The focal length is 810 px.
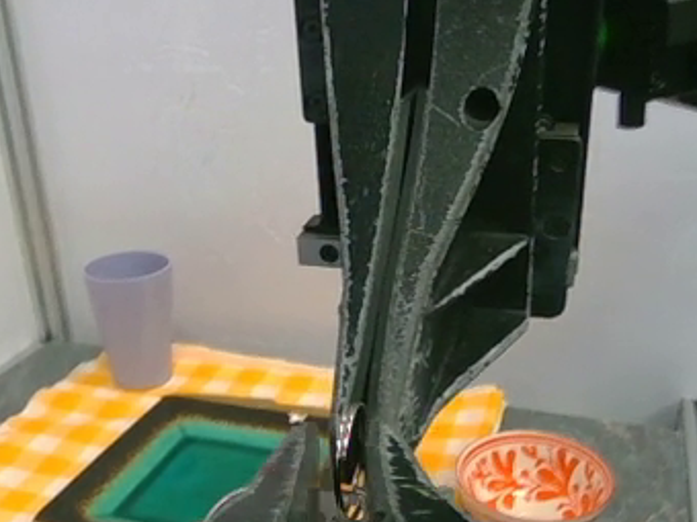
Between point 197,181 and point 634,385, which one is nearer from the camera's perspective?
point 634,385

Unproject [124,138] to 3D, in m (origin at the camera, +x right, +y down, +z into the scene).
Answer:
(-0.241, -0.131, 0.881)

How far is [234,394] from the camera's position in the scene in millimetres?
807

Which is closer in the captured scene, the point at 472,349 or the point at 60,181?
the point at 472,349

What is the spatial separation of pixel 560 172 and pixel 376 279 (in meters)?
0.065

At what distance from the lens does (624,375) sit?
2.626 ft

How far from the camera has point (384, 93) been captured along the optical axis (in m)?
0.181

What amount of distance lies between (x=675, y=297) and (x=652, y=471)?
175mm

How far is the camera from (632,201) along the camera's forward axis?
0.741 m

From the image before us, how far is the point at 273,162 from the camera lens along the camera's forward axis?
2.735 ft

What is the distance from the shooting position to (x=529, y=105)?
0.191 m

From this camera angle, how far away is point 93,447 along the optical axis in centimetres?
72.1

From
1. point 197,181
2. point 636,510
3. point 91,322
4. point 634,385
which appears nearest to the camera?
point 636,510

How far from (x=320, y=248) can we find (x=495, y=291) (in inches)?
2.18

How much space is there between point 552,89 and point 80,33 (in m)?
0.750

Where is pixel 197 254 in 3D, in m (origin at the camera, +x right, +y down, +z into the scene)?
(-0.167, -0.006, 0.901)

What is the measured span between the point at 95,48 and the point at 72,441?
15.99 inches

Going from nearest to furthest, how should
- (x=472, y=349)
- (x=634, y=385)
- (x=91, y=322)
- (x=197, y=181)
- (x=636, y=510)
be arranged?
(x=472, y=349) → (x=636, y=510) → (x=634, y=385) → (x=197, y=181) → (x=91, y=322)

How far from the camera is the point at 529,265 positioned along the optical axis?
206 millimetres

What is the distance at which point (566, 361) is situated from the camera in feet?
2.668

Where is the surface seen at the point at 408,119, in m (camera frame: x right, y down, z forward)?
(0.013, -0.031, 0.180)

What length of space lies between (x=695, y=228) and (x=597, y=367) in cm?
16.8

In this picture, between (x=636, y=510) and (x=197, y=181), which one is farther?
(x=197, y=181)
